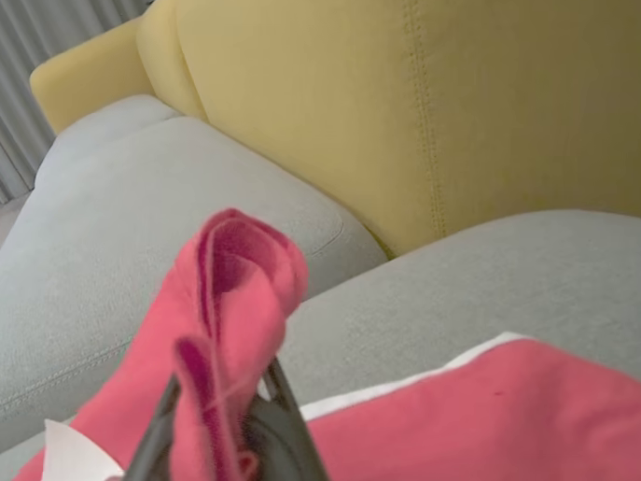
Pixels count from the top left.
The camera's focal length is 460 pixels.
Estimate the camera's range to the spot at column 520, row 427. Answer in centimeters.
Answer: 16.2 cm
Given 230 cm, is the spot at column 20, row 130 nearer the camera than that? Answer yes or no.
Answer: No
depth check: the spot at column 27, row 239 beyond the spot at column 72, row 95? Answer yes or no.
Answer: No
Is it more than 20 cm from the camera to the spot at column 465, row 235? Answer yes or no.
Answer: Yes
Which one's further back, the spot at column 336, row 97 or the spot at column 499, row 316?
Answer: The spot at column 336, row 97
